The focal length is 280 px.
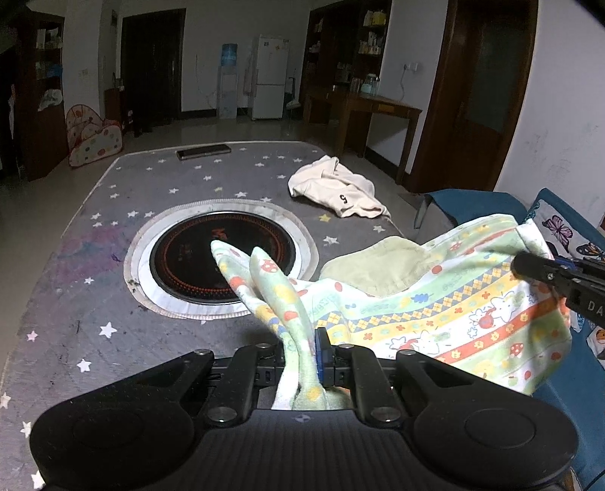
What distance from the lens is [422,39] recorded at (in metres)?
1.713

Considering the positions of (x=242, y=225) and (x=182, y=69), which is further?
(x=182, y=69)

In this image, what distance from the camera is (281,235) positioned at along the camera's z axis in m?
0.486

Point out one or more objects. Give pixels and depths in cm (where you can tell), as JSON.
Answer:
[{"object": "round black cooktop", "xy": [191, 259], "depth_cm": 41.3}, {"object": "cream garment", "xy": [337, 189], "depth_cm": 56.7}, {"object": "light green printed garment", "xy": [446, 314]}, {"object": "grey star-patterned cover", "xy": [76, 264], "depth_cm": 36.1}]

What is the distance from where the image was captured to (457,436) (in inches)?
1.82

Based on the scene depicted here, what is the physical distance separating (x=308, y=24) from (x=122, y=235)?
503.2 cm

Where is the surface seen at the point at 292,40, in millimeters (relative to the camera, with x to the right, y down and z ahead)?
(-204, -3750, 3570)

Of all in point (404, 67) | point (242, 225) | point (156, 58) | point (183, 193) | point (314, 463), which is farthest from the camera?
point (156, 58)

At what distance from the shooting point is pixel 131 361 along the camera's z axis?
26.3 cm

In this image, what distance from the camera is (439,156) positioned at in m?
2.178

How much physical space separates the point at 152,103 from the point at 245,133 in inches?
76.20

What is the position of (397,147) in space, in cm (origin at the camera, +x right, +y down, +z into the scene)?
(91.1, -116.2, 246.9)

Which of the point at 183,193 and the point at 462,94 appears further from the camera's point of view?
the point at 462,94

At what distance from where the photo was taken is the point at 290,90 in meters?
4.022

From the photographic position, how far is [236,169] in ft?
2.258

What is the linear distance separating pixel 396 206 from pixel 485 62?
1.517 m

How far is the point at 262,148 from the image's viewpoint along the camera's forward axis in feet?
2.770

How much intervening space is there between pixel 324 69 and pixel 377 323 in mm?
4687
